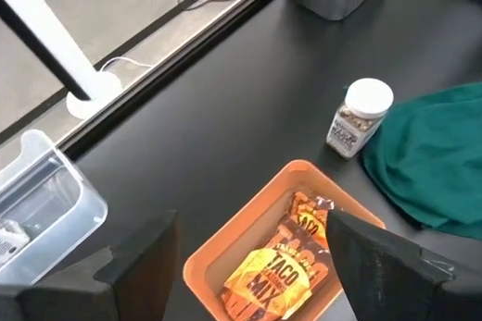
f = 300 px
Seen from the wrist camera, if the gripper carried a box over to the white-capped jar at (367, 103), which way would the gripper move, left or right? Right.
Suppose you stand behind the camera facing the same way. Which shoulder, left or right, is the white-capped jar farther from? Left.
